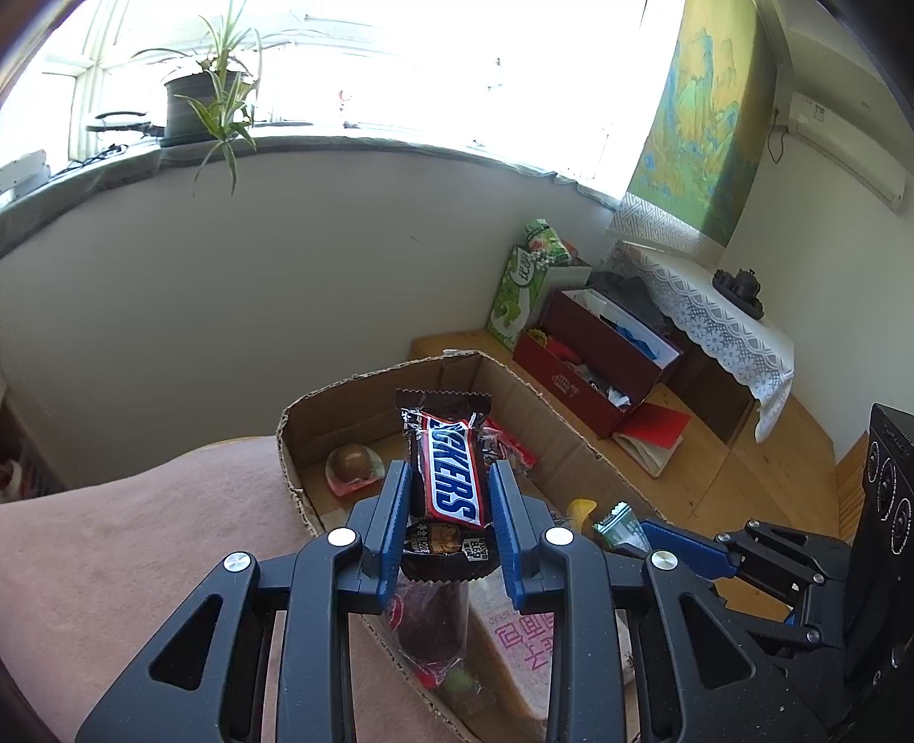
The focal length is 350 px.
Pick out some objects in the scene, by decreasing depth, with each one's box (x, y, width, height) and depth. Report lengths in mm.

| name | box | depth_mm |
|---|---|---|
| cardboard box | [486, 246, 105, 104] | 785 |
| dark red box | [541, 289, 140, 117] | 745 |
| green snack bag | [523, 218, 49, 48] | 733 |
| dark red box | [513, 331, 121, 107] | 699 |
| red notebook | [612, 402, 79, 76] | 673 |
| cardboard box | [278, 351, 381, 392] | 236 |
| brown round snack | [330, 444, 42, 39] | 222 |
| clear plastic snack package | [325, 444, 61, 53] | 220 |
| clear plastic snack package | [386, 574, 82, 115] | 128 |
| bread package | [468, 569, 166, 171] | 127 |

